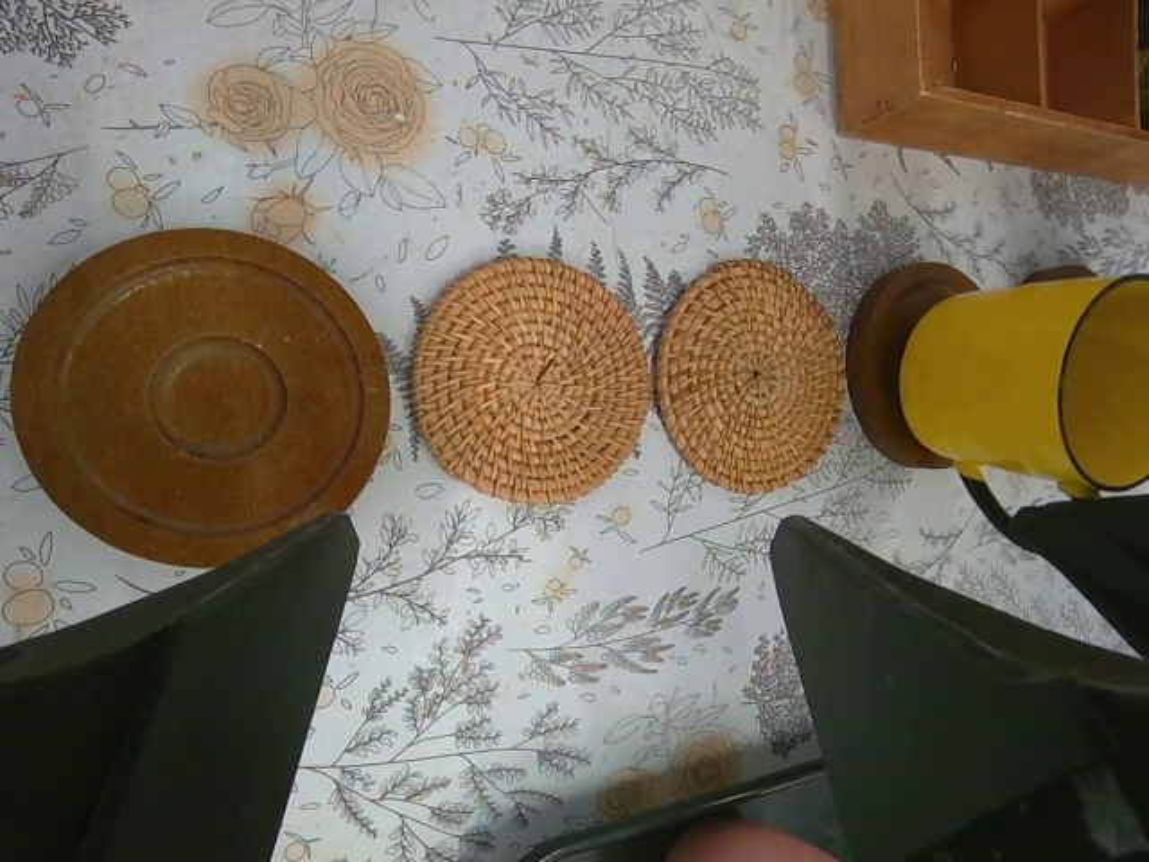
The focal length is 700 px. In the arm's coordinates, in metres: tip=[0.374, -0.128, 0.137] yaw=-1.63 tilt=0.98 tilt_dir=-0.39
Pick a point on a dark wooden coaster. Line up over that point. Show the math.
Dark wooden coaster: pixel (198, 395)
Spot straight below the gripper: (420, 498)
Offset right in the image ≈ -0.074 m
Offset up in the image ≈ 0.035 m
Image right, in the arm's axes = (cos(yaw), sin(yaw)) = (cos(-1.63), sin(-1.63)) = (-0.059, -0.998)
Image up, in the arm's axes = (-sin(yaw), cos(yaw)) = (0.998, -0.059)
Move = offset right × image right + offset up × image up = -0.074 × (-0.059, -0.998) + 0.035 × (0.998, -0.059) = (0.039, 0.072) m
Goal = tip + move = (0.374, -0.128) + (0.039, 0.072) = (0.413, -0.056) m
Length of the move = √(0.039² + 0.072²) = 0.082 m
Lined up already (within 0.02 m)? 0.082 ≥ 0.02, so no
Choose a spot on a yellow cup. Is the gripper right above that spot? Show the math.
Yellow cup: pixel (1015, 381)
Spot straight below the gripper: (420, 498)
Offset right in the image ≈ 0.220 m
Offset up in the image ≈ 0.047 m
Image right, in the arm's axes = (cos(yaw), sin(yaw)) = (cos(-1.63), sin(-1.63)) = (-0.059, -0.998)
Image up, in the arm's axes = (-sin(yaw), cos(yaw)) = (0.998, -0.059)
Move = offset right × image right + offset up × image up = 0.220 × (-0.059, -0.998) + 0.047 × (0.998, -0.059) = (0.034, -0.222) m
Goal = tip + move = (0.374, -0.128) + (0.034, -0.222) = (0.408, -0.350) m
Length of the move = √(0.034² + (-0.222)²) = 0.225 m
Lined up (within 0.02 m)? 0.225 ≥ 0.02, so no
